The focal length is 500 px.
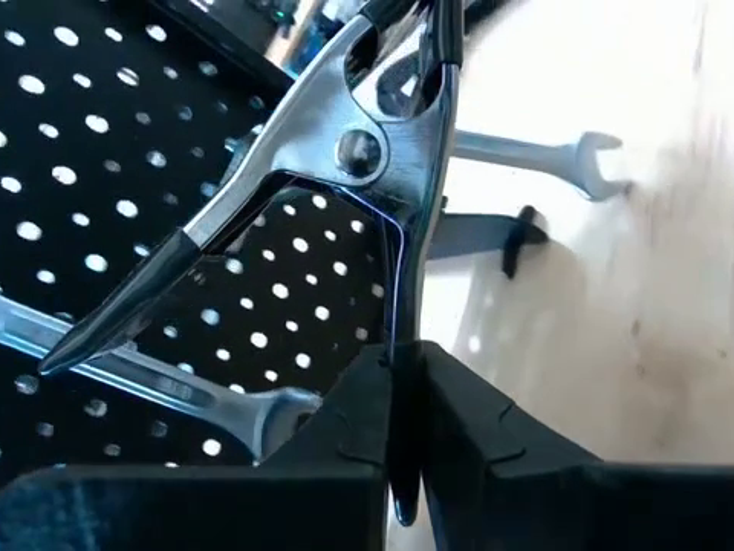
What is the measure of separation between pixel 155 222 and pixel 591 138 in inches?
7.32

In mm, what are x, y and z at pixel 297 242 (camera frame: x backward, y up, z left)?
(-248, 16, 35)

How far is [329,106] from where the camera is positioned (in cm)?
9.4

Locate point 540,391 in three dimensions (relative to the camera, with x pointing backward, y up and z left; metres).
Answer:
(-0.194, -0.045, -0.068)

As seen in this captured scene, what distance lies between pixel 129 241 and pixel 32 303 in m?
0.042

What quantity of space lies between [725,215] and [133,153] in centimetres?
22.5

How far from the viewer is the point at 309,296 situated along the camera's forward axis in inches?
9.77

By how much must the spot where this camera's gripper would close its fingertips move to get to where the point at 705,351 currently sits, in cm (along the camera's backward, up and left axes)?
(-4.1, -0.3, -9.4)

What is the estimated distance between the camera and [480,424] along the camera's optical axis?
68mm

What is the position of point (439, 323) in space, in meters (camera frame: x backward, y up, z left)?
(-0.272, -0.026, -0.040)

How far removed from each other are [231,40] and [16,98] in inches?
3.64

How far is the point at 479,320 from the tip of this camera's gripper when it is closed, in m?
0.144

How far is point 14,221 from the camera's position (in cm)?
18.2

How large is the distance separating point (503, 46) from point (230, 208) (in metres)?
0.349

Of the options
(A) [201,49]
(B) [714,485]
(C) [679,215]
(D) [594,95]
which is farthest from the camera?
(D) [594,95]

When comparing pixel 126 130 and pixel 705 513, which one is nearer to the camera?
pixel 705 513

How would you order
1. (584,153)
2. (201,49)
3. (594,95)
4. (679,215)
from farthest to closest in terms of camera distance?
(594,95) > (201,49) > (584,153) > (679,215)

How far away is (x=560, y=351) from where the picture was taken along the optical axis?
0.196 m

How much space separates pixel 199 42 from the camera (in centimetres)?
22.8

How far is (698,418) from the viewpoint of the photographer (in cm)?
14.3

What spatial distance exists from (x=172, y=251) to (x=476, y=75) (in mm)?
354

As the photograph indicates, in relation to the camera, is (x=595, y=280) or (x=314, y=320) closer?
(x=595, y=280)

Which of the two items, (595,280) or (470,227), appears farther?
(470,227)

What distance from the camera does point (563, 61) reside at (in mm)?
298

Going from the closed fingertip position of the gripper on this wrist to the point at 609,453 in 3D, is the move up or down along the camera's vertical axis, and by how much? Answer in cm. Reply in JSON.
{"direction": "down", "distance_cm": 3.8}

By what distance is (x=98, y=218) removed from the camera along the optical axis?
0.650 feet

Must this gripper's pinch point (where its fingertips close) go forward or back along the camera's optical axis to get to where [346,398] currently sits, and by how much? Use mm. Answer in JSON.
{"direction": "back", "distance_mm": 34}
